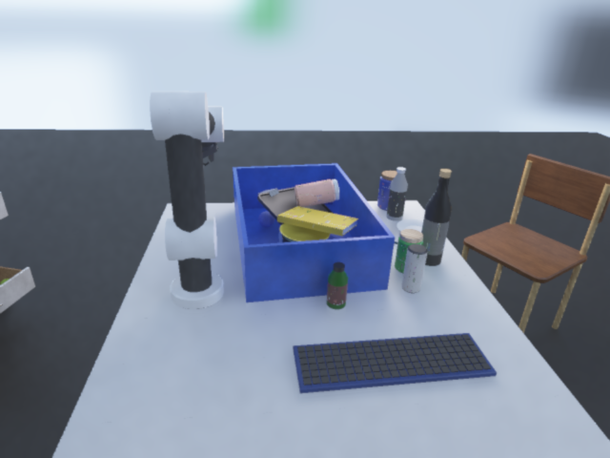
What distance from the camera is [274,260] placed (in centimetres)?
110.8

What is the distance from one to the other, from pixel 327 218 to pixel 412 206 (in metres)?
0.558

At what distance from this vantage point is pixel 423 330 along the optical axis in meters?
1.076

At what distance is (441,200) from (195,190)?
0.699 metres

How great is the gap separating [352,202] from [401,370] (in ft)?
2.195

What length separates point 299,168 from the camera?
1636 millimetres

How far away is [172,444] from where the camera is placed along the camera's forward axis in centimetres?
78.0

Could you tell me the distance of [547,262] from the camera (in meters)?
2.017

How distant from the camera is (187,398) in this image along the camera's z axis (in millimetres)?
871

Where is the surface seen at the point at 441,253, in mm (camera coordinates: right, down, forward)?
(424, 75, 1337)

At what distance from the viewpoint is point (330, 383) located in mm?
899

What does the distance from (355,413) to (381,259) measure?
442 mm

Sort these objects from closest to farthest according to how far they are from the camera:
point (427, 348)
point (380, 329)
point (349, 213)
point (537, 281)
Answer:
1. point (427, 348)
2. point (380, 329)
3. point (349, 213)
4. point (537, 281)

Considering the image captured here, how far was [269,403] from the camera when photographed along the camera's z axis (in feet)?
2.842

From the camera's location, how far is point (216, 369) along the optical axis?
941 millimetres

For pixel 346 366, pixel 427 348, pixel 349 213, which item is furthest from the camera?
pixel 349 213

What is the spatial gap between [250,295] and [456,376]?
1.761 ft

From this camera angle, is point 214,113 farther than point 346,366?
Yes

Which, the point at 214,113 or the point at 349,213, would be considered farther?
the point at 349,213

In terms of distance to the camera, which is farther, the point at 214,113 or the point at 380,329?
the point at 214,113

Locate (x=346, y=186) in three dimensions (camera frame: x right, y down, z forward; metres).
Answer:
(0.147, -0.150, 1.525)

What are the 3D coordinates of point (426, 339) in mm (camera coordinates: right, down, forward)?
(288, 261, 1023)

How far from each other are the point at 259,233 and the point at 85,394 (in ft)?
2.493
